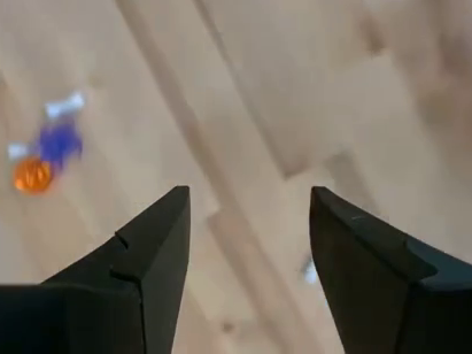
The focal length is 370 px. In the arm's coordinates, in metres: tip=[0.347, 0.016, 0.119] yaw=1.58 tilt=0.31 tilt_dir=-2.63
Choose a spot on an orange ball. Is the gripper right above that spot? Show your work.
Orange ball: at (33, 171)
Spot straight below the gripper: (268, 156)
Error right in the picture ≈ -0.147 m
Error up in the picture ≈ -0.011 m
Picture right, in the arm's axes = (cos(yaw), sin(yaw)) = (cos(1.58), sin(1.58)) = (-0.009, 1.000)
Picture up, in the arm's axes = (-sin(yaw), cos(yaw)) = (-1.000, -0.009)
Move = error right × picture right + error up × picture up = -0.147 × (-0.009, 1.000) + (-0.011) × (-1.000, -0.009) = (0.012, -0.147) m
Target = tip + move = (0.347, 0.016) + (0.012, -0.147) = (0.359, -0.131) m
Distance to move = √(0.012² + (-0.147)²) = 0.147 m
Lined up (within 0.02 m)? 0.147 ≥ 0.02, so no
